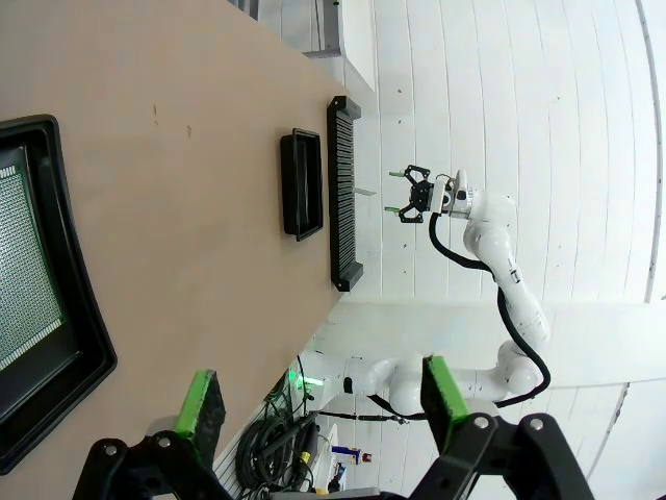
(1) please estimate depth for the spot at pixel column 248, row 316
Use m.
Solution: About 0.516 meters from the camera.
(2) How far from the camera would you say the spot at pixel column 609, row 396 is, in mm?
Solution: Estimated at 1880 millimeters.
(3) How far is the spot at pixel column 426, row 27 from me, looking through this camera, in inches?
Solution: Estimated at 70.9 inches.
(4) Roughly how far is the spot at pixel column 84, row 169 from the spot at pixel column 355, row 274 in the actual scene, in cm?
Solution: Roughly 80.5 centimeters.
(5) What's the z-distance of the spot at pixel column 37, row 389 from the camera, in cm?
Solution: Looks like 19.4 centimeters.
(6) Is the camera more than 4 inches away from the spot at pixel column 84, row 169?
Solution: Yes
